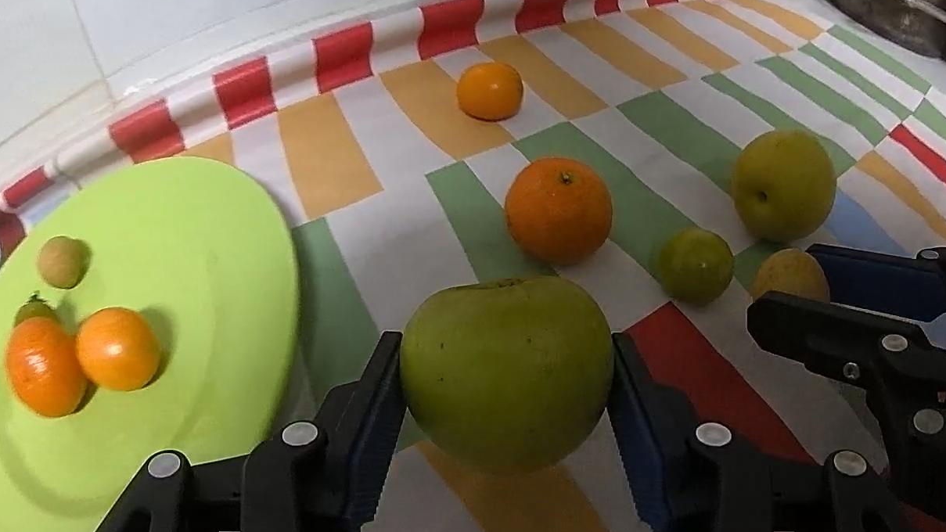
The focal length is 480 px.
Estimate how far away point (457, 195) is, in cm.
21.7
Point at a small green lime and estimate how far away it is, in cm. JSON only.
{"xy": [696, 263], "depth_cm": 16.4}
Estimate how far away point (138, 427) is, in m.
0.129
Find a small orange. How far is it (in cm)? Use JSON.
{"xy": [556, 206], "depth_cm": 17.1}
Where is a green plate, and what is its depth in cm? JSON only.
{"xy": [191, 245], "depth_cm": 18.7}
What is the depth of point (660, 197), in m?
0.216
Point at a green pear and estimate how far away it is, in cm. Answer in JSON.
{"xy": [504, 365], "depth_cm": 9.0}
